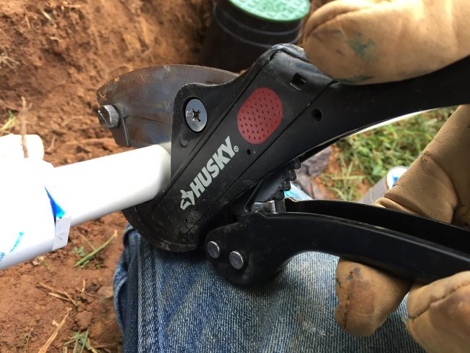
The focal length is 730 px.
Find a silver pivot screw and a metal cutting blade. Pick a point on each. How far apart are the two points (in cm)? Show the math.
Silver pivot screw: pixel (196, 115), depth ≈ 35.1 cm
Metal cutting blade: pixel (152, 100), depth ≈ 38.3 cm
Difference in the image plane ≈ 2.7 cm
Depth difference = 38.3 − 35.1 = 3.2 cm
Distance = √(difference in the image plane² + depth difference²) = √(2.7² + 3.2²) = 4.2 cm
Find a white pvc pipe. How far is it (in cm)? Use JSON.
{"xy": [109, 182], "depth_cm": 34.4}
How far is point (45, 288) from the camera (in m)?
0.459
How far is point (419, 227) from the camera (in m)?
0.312
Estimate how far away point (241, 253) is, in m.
0.349
